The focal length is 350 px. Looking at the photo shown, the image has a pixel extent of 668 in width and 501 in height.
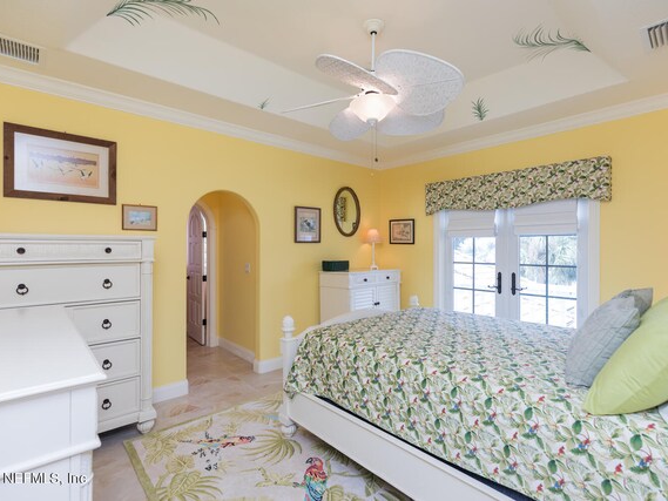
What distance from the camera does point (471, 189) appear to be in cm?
404

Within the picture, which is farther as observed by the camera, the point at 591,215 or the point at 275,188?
the point at 275,188

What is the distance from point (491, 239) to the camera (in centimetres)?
406

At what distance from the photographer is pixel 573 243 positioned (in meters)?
3.47

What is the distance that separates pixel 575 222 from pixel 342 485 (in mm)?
3093

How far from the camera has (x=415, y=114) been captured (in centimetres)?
205

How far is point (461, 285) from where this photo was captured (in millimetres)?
4328

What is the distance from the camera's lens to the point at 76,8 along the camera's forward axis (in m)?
1.98

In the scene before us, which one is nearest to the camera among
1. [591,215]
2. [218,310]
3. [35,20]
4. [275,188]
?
[35,20]

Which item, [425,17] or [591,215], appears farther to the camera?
[591,215]

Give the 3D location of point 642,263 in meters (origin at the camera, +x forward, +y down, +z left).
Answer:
(3.08, 0.11, -2.65)

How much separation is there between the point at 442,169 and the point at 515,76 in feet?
4.40

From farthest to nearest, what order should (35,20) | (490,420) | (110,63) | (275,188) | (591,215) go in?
(275,188)
(591,215)
(110,63)
(35,20)
(490,420)

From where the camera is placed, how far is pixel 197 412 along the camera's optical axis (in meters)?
2.97

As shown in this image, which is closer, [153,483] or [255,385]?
[153,483]

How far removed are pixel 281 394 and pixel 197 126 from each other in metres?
2.69

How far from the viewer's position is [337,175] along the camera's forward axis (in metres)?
4.68

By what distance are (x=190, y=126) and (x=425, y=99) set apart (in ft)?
7.81

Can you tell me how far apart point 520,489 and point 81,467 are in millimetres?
1466

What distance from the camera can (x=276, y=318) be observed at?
4.08 metres

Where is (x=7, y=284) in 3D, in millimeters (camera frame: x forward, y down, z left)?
(2086, 202, 1946)

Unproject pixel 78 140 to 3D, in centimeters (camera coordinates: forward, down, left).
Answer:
(274, -86, 200)

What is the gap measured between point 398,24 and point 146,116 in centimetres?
223
